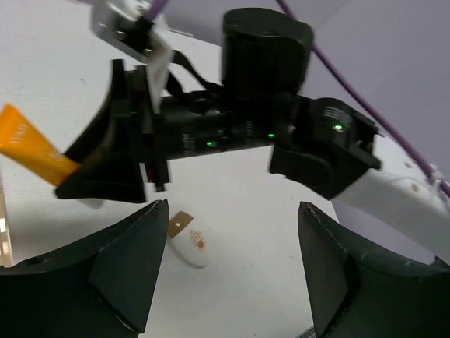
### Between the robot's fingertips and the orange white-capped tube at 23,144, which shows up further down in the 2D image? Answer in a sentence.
The robot's fingertips are further down in the 2D image.

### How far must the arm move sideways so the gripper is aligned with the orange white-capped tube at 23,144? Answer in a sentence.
Measured left/right from the fingertips, the orange white-capped tube at 23,144 sits 16.9 cm left.

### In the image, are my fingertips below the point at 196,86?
Yes.

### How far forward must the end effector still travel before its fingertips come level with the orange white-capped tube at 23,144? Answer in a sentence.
The fingertips would come level with the orange white-capped tube at 23,144 after a forward move of 8.6 cm.

